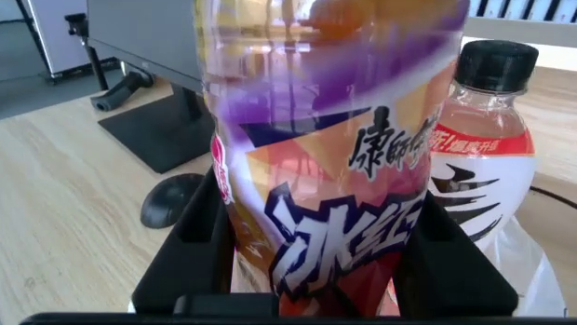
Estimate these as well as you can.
For the log: distance between the spot at pixel (11, 305) and the white bottle at pixel (480, 154) in m? From the spot at pixel (11, 305) to the white bottle at pixel (480, 154) it is 0.359 m.
The spot at pixel (133, 257) and the spot at pixel (149, 206): distance in m? The actual distance between the spot at pixel (133, 257) and the spot at pixel (149, 206) is close to 0.055 m.
I need the actual distance from the spot at pixel (483, 173) to the spot at pixel (395, 241), not the on-screen one. Answer in m. The real-world distance between the spot at pixel (483, 173) and the spot at pixel (395, 241) is approximately 0.072 m.
closer one? the white bottle at pixel (480, 154) / the spot at pixel (133, 257) Looking at the white bottle at pixel (480, 154) and the spot at pixel (133, 257), the camera sits closer to the white bottle at pixel (480, 154).
What distance is the spot at pixel (11, 305) from the camera at in m? In this image, the depth of the spot at pixel (11, 305) is roughly 0.258 m.
Any idea how far the spot at pixel (190, 142) is from the spot at pixel (423, 211) in m? A string stretched from the spot at pixel (190, 142) to the spot at pixel (423, 211) would measure 0.401 m.
Is the spot at pixel (395, 241) nearer to the point the photo was taken from than the spot at pixel (149, 206)? (Y/N) Y
